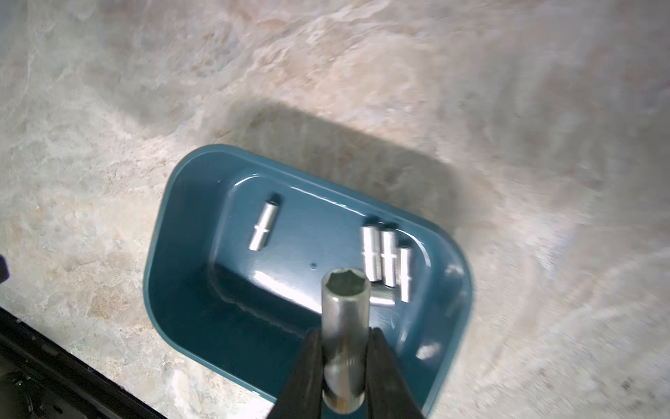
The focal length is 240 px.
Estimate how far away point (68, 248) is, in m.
0.270
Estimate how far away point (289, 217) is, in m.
0.232
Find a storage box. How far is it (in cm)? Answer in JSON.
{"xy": [181, 290], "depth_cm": 22.4}
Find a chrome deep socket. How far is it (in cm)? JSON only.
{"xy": [346, 308], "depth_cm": 6.9}
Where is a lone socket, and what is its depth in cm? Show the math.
Position in the image: (264, 226)
Endpoints: (254, 251), (273, 200)
Size in the image = sqrt((273 - 254)^2 + (251 - 200)^2) = 54 px
Physical size: about 5.3 cm
Distance = focal length * physical size / size in the image = 240 * 5.3 / 54 = 23.6 cm
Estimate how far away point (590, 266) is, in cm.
20.3
